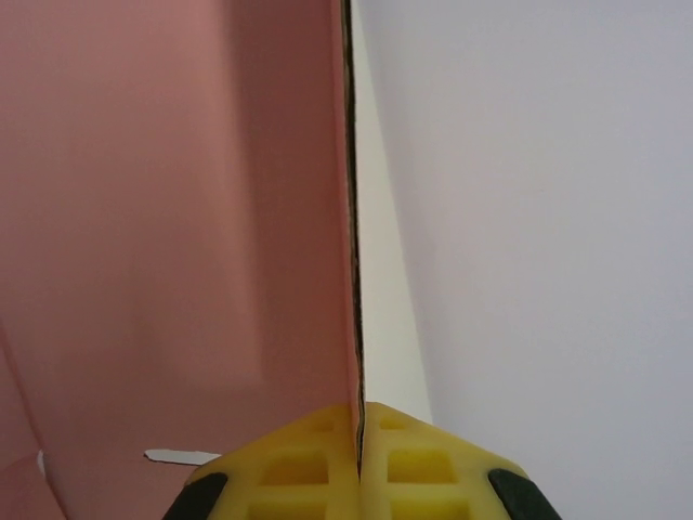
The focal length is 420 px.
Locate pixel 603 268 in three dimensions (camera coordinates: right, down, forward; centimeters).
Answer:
(26.4, 0.9, 43.5)

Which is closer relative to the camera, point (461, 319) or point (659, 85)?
point (659, 85)

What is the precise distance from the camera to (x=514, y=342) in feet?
1.63

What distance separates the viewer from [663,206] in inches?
15.68

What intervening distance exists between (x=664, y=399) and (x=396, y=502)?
0.52 meters

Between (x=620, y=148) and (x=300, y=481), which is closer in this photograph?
(x=300, y=481)

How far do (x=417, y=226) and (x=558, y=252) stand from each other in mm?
156

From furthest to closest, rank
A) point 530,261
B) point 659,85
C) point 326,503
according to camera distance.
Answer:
point 530,261 → point 659,85 → point 326,503

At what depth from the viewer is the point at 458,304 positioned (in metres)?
0.51

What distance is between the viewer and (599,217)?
1.389 feet

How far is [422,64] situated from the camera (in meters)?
0.45

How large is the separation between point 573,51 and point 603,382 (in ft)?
1.15

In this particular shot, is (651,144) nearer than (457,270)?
Yes

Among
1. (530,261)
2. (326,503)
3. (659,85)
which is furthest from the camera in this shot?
(530,261)

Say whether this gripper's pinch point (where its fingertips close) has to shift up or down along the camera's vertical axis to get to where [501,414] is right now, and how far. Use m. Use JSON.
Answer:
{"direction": "down", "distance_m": 0.159}

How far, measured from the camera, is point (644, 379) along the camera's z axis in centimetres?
45.0

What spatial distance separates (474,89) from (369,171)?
14.1 centimetres

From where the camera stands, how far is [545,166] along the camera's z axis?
43.1 centimetres

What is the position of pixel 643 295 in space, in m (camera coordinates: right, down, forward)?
(0.300, 0.036, 0.427)

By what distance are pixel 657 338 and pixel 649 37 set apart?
29.0 cm

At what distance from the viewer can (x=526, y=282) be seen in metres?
0.47

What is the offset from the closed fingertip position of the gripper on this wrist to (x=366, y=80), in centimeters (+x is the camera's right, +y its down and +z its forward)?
(1.7, -22.1, 34.4)

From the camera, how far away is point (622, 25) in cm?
37.3

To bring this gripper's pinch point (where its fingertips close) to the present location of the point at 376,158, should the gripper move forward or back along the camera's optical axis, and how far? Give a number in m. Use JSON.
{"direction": "forward", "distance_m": 0.355}

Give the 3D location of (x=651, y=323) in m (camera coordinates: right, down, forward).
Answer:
(0.311, 0.066, 0.431)

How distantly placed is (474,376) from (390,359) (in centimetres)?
15.2

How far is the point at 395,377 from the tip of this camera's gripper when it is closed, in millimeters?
375
